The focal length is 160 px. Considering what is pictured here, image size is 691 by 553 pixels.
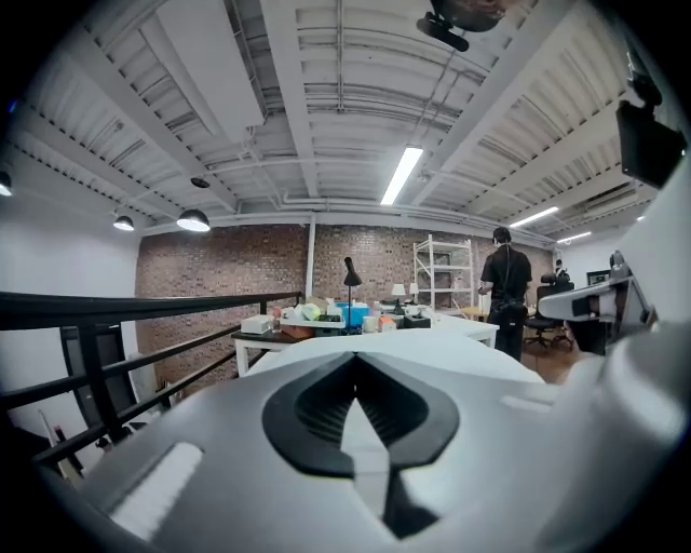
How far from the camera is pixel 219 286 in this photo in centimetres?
296.7

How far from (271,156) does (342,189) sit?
4.692 ft

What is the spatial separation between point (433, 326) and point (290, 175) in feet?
9.867

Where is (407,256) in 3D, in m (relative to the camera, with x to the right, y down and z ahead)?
(1.209, -0.331, 3.298)

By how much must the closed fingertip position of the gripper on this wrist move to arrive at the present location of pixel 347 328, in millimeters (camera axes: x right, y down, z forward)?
(-25, 338, 987)

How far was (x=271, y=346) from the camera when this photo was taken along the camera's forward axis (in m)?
0.867

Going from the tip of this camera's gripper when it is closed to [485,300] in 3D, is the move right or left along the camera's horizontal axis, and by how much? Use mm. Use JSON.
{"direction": "right", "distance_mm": 1717}

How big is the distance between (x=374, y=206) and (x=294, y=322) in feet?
8.921

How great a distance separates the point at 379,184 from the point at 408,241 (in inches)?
51.98

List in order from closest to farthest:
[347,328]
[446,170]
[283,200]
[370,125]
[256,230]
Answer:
[347,328] → [370,125] → [446,170] → [283,200] → [256,230]

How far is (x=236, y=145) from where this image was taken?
65.90 inches

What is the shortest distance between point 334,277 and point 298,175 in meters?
1.965

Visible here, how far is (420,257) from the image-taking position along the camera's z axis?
10.729 ft

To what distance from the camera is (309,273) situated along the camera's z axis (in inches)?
117.30

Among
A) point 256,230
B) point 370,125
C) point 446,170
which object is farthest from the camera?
point 256,230

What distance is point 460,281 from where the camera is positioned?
2.740 metres

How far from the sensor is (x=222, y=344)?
2.826m

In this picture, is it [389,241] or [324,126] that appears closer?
[324,126]

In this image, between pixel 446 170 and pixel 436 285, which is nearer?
pixel 446 170

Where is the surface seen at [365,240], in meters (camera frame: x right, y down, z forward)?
(0.323, -0.653, 3.280)

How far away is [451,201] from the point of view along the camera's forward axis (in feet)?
10.279

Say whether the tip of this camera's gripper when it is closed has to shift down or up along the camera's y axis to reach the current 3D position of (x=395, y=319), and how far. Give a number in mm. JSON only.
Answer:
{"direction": "down", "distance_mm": 295}

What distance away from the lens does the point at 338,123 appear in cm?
158.3

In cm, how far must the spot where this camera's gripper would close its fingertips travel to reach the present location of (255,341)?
100.8

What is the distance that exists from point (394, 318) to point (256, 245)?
3.122 metres

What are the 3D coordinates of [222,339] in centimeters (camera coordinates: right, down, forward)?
(-270.1, 144.0, 283.8)

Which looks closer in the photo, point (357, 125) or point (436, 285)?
point (357, 125)
